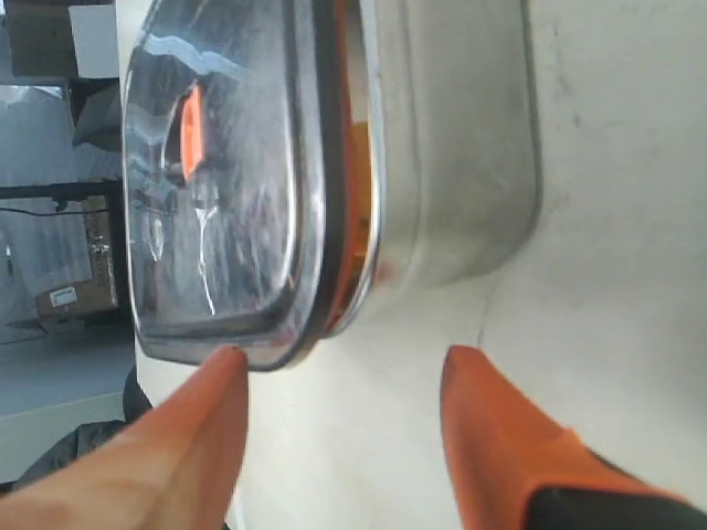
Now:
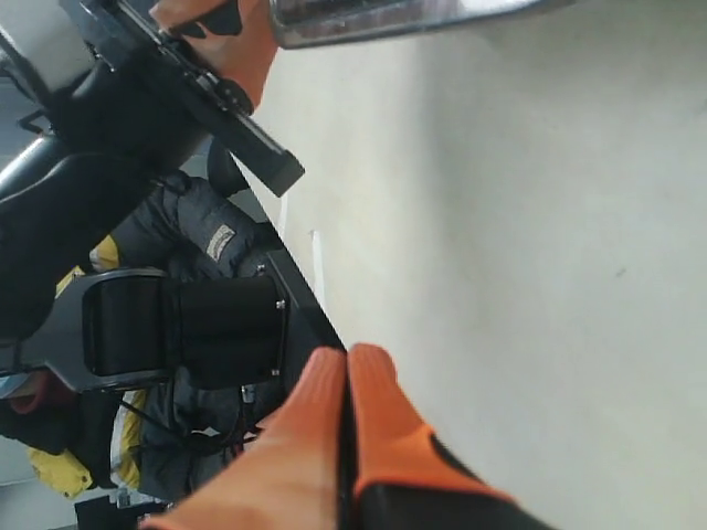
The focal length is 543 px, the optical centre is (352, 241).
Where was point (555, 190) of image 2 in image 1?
[407, 426]
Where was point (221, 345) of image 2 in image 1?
out of view
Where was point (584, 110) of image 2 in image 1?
[408, 357]
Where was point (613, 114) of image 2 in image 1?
[427, 360]
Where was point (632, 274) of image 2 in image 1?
hidden
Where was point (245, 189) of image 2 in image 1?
hidden
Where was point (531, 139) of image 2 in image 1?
[380, 380]
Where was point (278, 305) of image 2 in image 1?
out of view
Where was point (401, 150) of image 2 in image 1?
[289, 389]
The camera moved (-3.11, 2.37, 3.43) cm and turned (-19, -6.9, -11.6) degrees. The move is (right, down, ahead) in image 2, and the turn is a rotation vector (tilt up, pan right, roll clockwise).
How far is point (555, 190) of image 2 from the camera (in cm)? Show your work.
In image 1: (407, 426)
Lens distortion: small
Corrected for the turn = (407, 426) rotated by (19, 6.9, 11.6) degrees = (450, 255)
Shift in x = 450 - 555 = -105 px
Pixels from centre = 450 - 352 = 98 px
Depth = (focal length · move right - pixels from centre · move ahead) / shift = (543 · (-3.11) - 98 · 3.43) / (-105) = (-1688.73 - 336.14) / (-105) = -2024.87 / (-105) = 19.3 cm
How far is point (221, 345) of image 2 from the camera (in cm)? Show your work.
In image 1: out of view, so can't triangulate
Depth ≈ 46.7 cm
